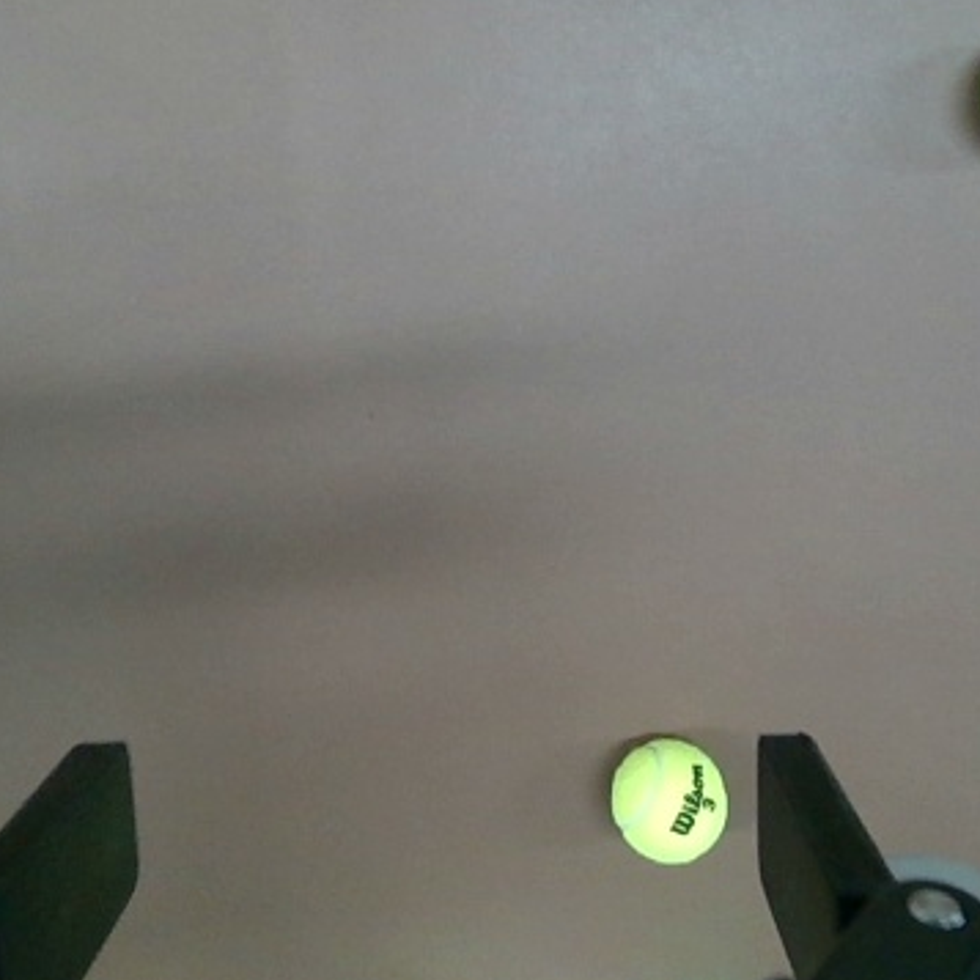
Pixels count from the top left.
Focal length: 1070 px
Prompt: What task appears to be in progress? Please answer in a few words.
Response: Possibly picking up a tennis ball

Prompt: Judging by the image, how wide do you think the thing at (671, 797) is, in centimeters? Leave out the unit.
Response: 6.7

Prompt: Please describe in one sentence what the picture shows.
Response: A yellow-green tennis ball marked "Wilson 3" rests on a plain greyish-brown surface between two dark gripper fingers, with part of a dark, blurry object at the upper right edge.

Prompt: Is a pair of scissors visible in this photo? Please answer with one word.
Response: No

